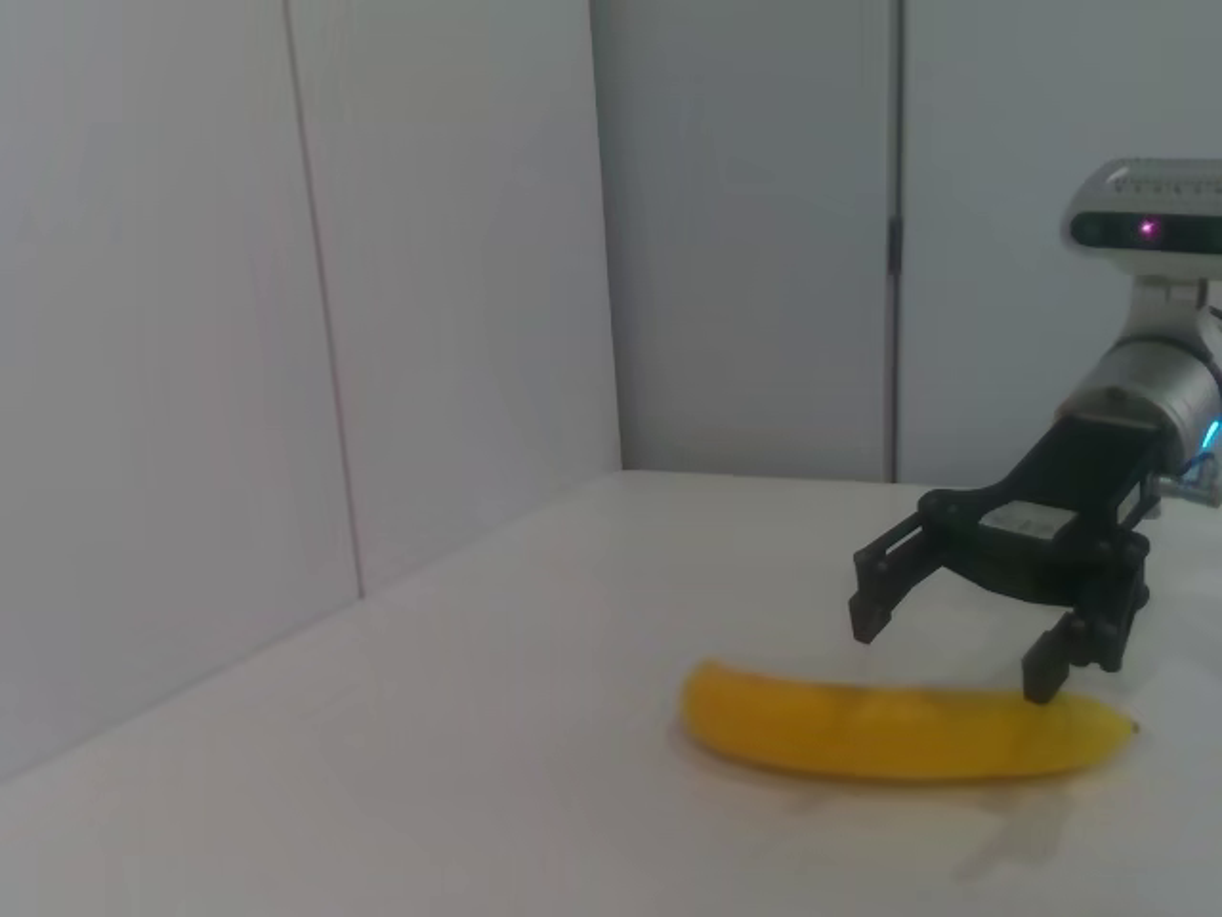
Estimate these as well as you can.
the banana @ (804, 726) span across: 3.8 cm.
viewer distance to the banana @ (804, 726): 48.4 cm.
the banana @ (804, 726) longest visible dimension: 18.1 cm.
